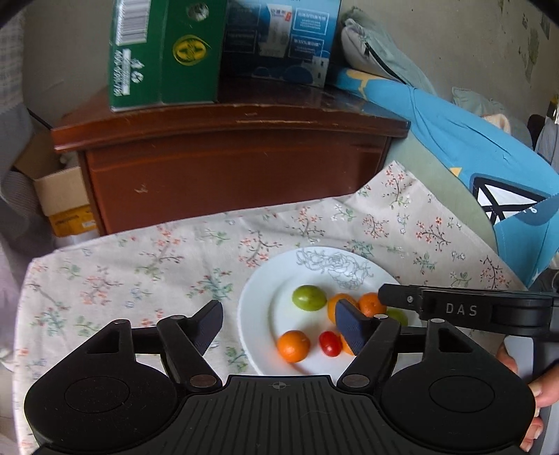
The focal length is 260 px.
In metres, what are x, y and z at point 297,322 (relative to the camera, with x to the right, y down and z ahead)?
(0.017, 0.081, 0.254)

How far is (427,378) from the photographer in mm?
56

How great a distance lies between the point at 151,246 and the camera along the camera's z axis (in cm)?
29.9

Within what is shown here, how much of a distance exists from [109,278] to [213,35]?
0.282 m

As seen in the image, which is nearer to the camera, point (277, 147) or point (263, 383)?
point (263, 383)

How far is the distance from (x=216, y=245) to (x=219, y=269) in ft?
0.111

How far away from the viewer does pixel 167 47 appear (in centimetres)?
17.4

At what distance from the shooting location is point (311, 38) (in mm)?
386

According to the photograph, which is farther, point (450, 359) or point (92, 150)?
point (92, 150)

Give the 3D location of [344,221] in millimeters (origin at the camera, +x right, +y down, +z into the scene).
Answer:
(97, -32, 390)

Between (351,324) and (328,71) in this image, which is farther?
(328,71)

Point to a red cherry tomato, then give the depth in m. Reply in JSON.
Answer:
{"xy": [330, 344], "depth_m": 0.225}

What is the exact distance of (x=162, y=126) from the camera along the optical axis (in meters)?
0.223

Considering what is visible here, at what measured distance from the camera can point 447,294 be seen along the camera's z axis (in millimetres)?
131

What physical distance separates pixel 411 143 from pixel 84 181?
0.471 meters

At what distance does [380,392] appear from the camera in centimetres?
5.6

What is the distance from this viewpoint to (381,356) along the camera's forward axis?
0.232 ft

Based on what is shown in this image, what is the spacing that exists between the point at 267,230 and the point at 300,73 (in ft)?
1.102

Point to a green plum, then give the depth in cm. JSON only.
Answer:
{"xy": [309, 298], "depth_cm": 25.4}

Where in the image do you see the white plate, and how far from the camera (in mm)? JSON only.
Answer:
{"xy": [259, 291], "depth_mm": 267}
